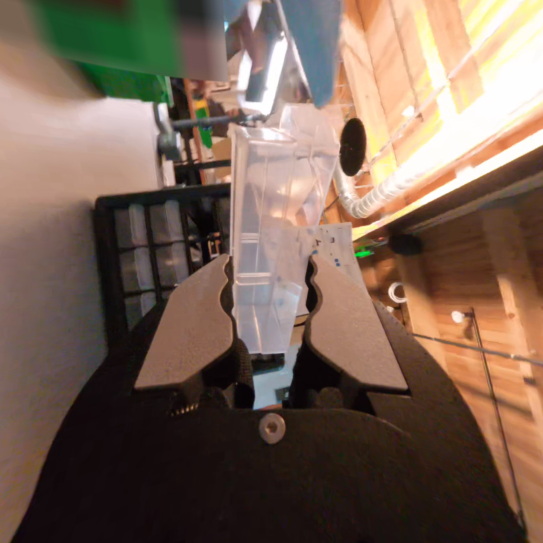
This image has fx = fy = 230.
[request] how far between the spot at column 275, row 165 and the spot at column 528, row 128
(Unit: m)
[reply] 3.08 m
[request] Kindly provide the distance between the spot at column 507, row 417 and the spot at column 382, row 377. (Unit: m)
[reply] 3.82 m
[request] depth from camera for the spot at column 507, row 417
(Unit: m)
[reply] 2.47 m
